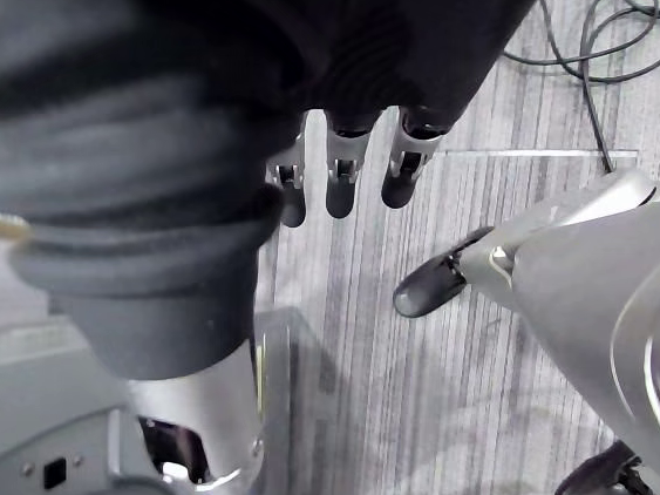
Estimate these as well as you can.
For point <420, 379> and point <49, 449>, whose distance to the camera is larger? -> point <420, 379>
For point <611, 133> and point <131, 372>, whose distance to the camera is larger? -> point <611, 133>
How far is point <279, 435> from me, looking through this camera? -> 59.3 cm
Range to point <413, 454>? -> 58.2 cm
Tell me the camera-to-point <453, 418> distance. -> 56.7 cm
